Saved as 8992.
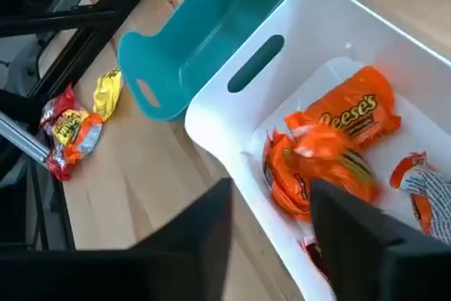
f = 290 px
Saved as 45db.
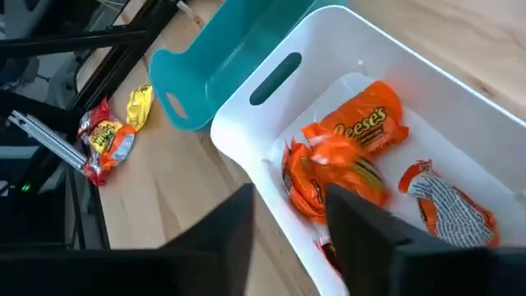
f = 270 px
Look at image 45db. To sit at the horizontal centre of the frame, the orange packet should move left.
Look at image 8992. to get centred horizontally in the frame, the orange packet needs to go left.
